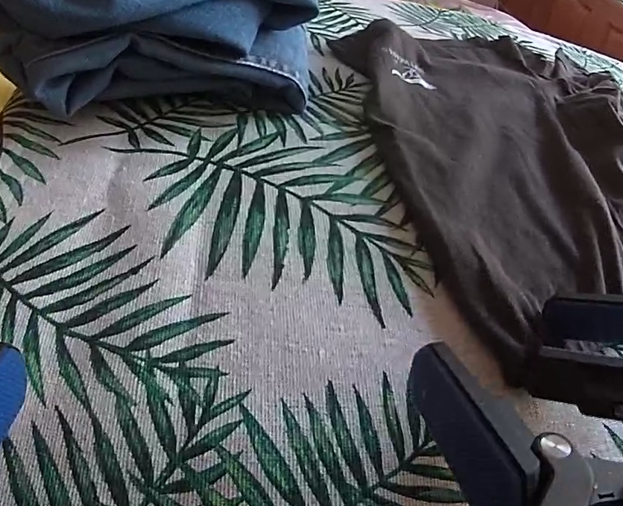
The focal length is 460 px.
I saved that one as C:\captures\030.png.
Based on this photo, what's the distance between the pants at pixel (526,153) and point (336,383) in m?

0.180 m

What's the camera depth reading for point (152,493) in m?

0.102 m

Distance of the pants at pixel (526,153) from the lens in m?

0.238 m

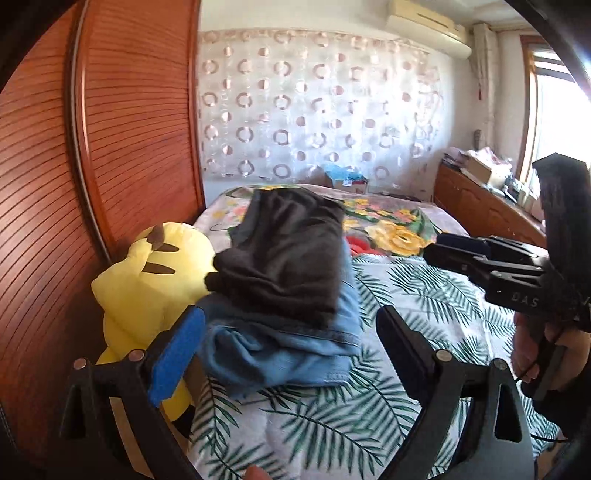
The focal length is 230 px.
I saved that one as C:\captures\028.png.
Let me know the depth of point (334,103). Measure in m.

1.563 m

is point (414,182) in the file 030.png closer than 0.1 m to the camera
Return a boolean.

false

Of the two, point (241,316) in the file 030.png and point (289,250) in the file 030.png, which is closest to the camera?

point (241,316) in the file 030.png

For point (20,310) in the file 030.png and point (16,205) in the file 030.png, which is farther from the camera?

point (16,205) in the file 030.png

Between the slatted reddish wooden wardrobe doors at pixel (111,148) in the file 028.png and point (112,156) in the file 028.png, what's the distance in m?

0.026 m

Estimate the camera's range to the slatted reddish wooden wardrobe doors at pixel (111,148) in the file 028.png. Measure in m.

0.438 m

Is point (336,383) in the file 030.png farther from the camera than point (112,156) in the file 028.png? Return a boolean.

false

